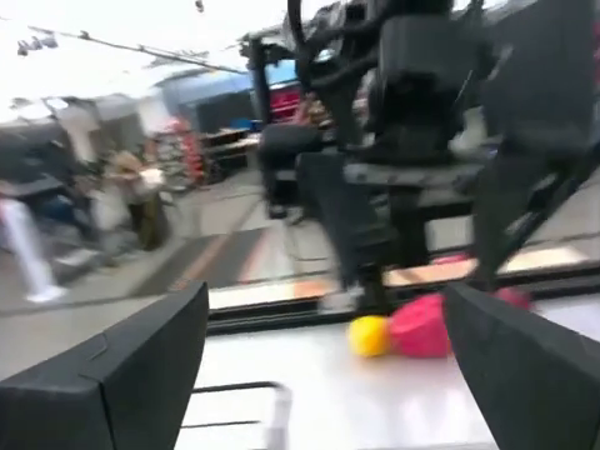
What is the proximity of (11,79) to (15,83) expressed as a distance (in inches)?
1.82

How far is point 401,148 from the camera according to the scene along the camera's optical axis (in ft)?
0.810

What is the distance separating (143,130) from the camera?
4.774 meters

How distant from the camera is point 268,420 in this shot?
1.546 feet

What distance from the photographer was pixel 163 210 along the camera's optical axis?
4393 mm

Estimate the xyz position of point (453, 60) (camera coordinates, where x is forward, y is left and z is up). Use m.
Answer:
(0.207, -0.078, 0.083)

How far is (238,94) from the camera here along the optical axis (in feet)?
16.548

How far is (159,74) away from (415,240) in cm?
446.9

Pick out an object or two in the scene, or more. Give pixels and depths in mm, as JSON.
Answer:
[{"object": "peppers", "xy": [413, 330], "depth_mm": 516}]

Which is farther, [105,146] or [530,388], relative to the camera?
[105,146]

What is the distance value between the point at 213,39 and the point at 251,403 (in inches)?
193.43

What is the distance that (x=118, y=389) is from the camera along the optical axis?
61 mm

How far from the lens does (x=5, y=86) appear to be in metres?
4.196

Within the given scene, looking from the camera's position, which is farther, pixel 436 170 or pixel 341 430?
pixel 341 430

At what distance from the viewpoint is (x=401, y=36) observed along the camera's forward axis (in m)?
0.211

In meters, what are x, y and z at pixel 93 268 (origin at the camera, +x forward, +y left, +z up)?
(3.966, 2.060, -0.430)

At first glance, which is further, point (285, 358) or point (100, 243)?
point (100, 243)

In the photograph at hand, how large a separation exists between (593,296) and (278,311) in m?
0.473
